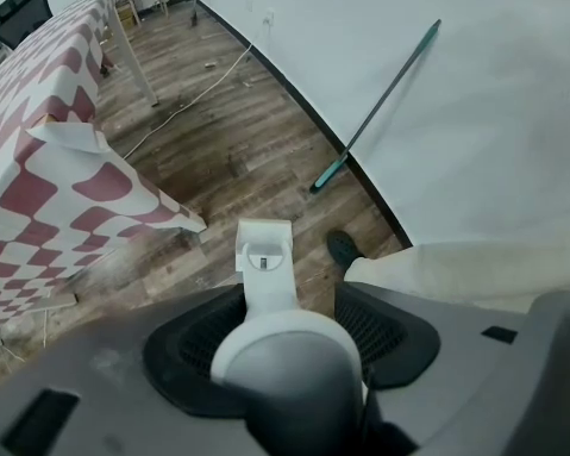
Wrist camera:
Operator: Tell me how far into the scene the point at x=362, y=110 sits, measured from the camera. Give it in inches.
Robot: Approx. 25.3 in
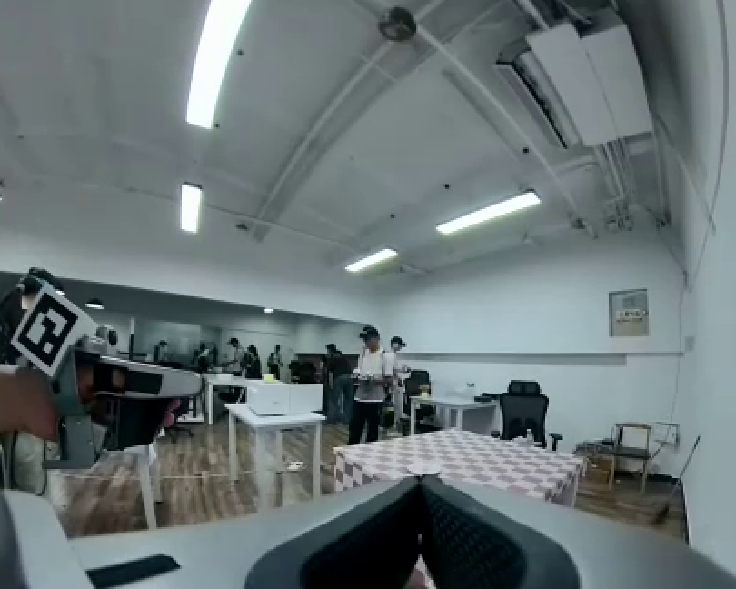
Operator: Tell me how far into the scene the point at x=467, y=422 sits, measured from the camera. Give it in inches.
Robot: Approx. 147.0 in
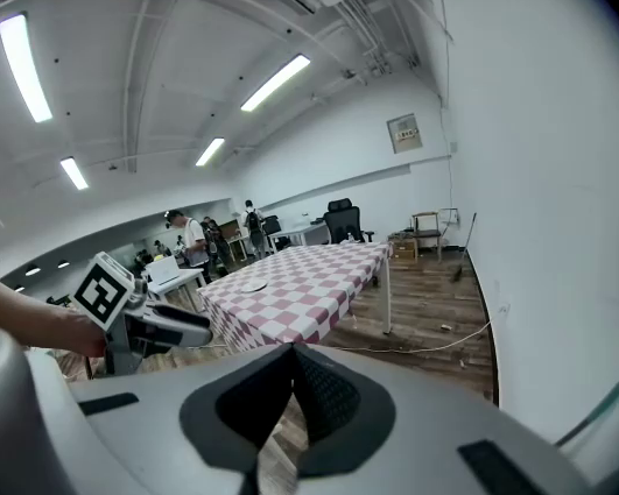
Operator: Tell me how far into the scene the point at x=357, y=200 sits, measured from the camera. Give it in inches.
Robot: Approx. 126.6 in
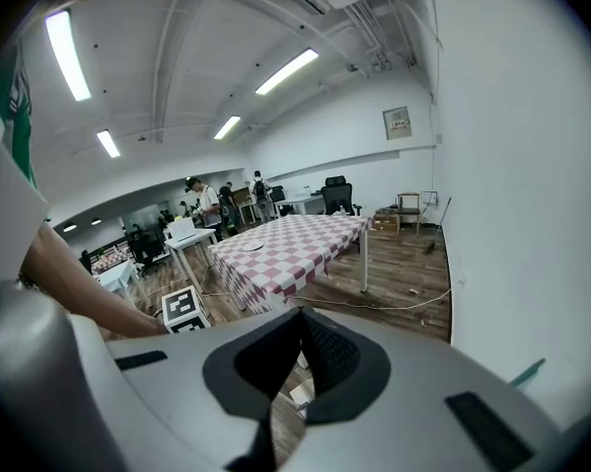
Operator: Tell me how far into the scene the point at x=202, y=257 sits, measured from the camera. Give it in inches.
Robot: Approx. 125.9 in
